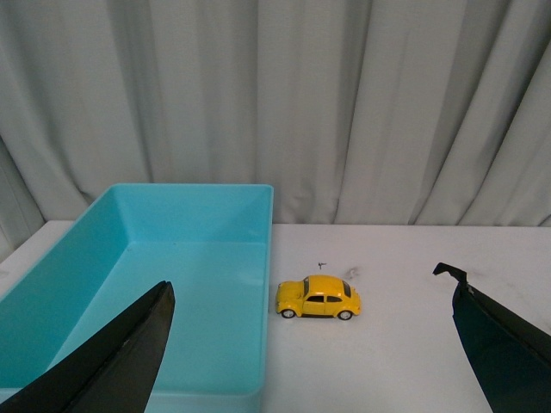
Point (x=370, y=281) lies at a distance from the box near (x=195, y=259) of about 25.9cm.
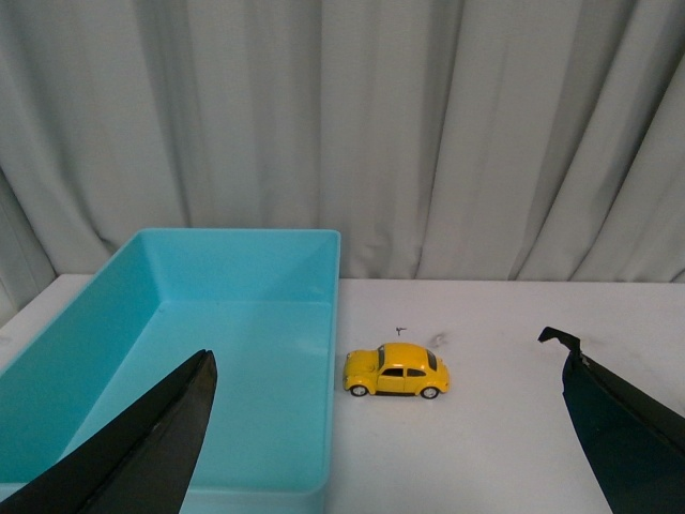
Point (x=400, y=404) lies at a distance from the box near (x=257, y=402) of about 14.0cm.
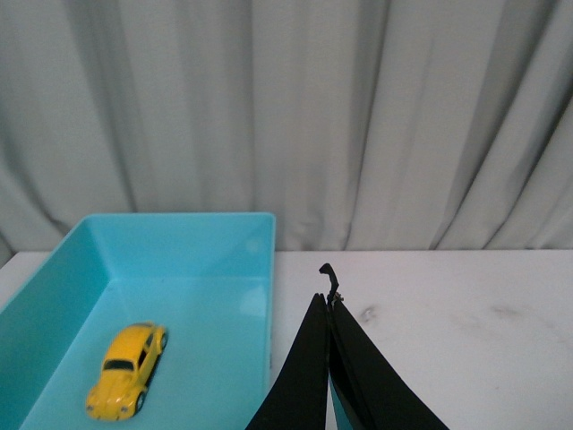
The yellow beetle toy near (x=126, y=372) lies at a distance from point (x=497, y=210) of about 50.9cm.
